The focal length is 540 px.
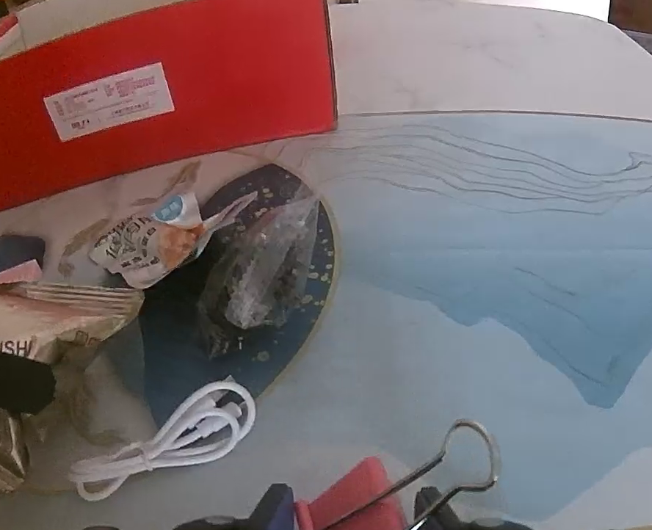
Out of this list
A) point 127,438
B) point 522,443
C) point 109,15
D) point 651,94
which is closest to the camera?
point 522,443

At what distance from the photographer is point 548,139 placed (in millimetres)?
332

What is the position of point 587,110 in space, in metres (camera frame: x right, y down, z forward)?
(0.187, -0.121, 0.361)

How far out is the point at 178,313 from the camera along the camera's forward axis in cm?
24.7

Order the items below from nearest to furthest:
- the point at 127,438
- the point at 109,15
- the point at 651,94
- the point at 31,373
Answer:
the point at 31,373 → the point at 127,438 → the point at 651,94 → the point at 109,15

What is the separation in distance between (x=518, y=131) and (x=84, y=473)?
0.315 meters

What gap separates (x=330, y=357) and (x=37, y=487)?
5.32 inches

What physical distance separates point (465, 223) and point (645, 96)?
0.250 m

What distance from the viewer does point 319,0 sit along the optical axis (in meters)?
0.292

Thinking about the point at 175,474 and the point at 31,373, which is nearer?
the point at 31,373

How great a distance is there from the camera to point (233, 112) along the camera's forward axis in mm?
338

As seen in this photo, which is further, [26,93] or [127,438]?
[26,93]

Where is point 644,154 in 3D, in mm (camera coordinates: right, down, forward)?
(207, -83, 316)

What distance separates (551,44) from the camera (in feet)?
1.525

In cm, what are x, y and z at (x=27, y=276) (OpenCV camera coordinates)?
(-16.8, 0.0, 27.7)

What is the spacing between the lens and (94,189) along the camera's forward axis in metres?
0.350

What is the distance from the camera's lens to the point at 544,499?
164 mm

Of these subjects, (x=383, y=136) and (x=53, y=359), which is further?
(x=383, y=136)

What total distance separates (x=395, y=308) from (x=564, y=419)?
0.087m

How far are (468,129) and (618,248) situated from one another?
0.443ft

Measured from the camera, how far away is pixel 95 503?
182mm

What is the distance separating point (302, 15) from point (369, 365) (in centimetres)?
20.6

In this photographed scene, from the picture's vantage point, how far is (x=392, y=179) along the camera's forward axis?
310mm
